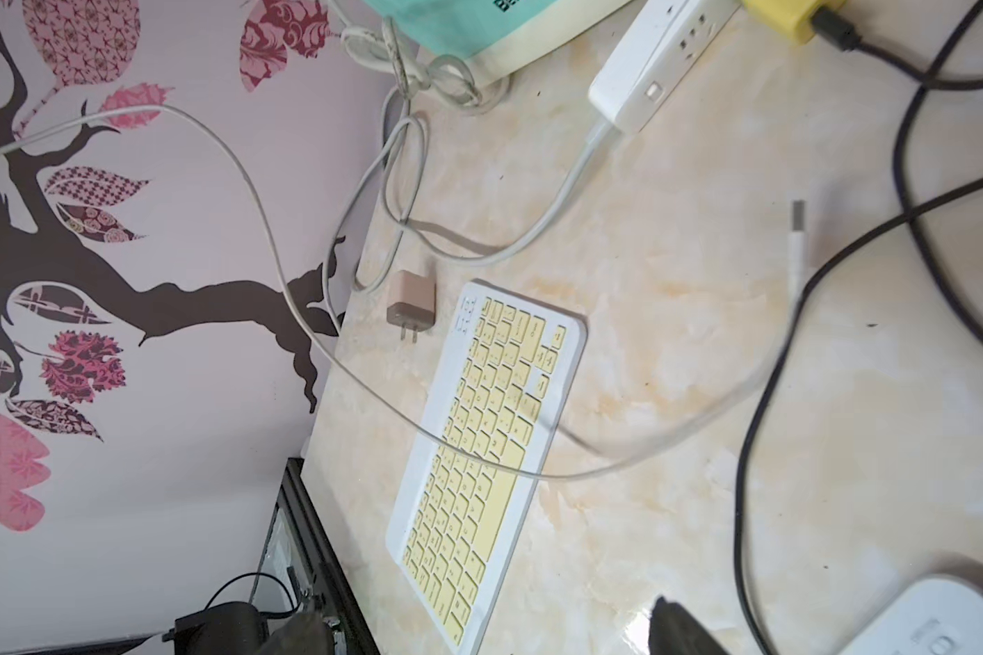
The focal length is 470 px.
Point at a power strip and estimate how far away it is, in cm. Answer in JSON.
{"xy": [689, 7], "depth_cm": 23.7}
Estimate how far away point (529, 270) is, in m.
0.36
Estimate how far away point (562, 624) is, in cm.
28.1
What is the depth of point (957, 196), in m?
0.17
